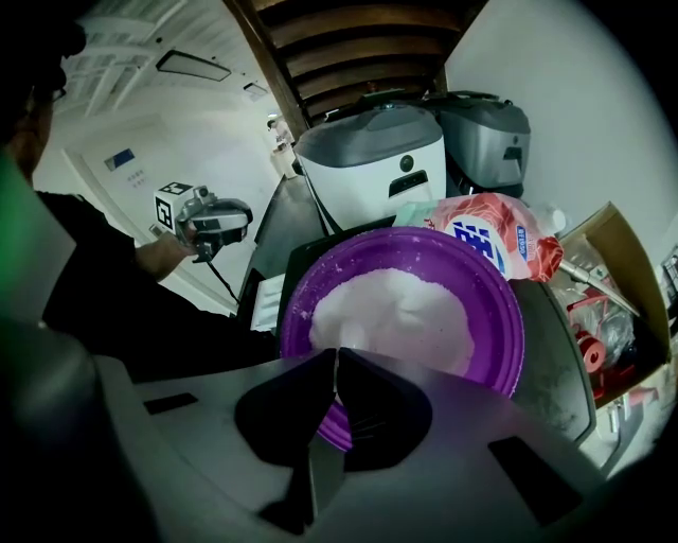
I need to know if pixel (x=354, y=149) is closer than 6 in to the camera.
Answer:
no
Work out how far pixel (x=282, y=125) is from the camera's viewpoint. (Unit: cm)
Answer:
302.8 cm
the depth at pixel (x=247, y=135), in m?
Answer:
2.478 m
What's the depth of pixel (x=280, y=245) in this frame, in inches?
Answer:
84.4 in
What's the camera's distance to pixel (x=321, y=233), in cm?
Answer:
194.6 cm
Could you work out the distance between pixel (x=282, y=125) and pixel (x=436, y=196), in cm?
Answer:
449.3 cm
